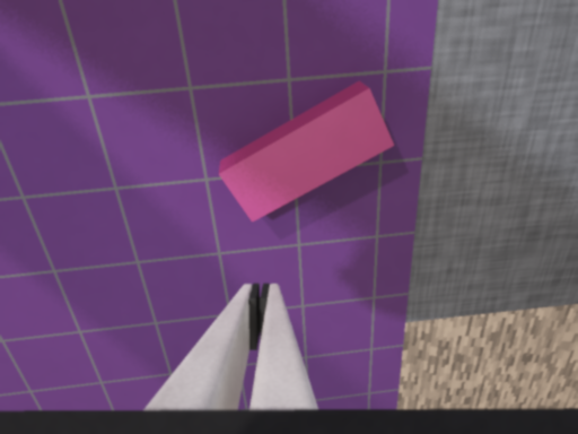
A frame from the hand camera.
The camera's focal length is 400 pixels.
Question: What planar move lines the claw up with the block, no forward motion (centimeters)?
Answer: 1.9 centimeters to the right, 5.2 centimeters up

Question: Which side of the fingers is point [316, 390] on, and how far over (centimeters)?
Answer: 3.3 centimeters to the right

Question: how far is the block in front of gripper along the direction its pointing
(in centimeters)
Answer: 9.9 centimeters

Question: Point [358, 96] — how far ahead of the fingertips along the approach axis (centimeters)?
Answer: 9.1 centimeters

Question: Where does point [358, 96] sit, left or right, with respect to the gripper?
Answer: right

